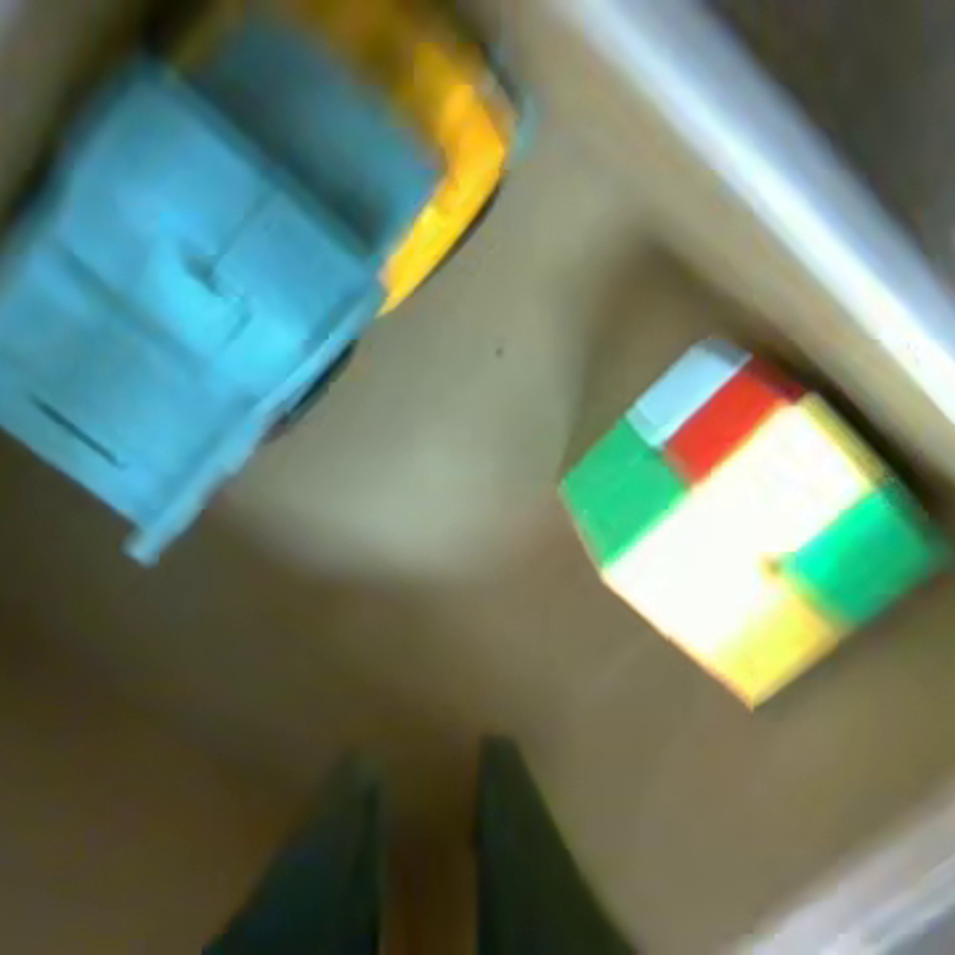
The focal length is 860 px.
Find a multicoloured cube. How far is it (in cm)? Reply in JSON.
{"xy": [760, 534], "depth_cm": 16.3}
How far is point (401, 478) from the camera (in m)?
0.210
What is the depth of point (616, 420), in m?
0.205
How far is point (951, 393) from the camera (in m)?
0.110
